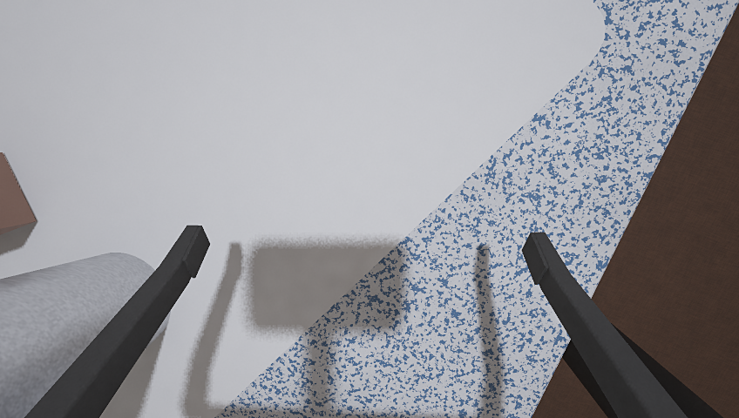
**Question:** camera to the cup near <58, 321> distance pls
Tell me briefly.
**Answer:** Maybe 0.123 m.

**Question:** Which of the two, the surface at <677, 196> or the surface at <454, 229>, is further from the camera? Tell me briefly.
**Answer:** The surface at <677, 196> is further.

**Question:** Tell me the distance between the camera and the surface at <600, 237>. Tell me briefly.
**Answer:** Roughly 0.157 m from the viewpoint.

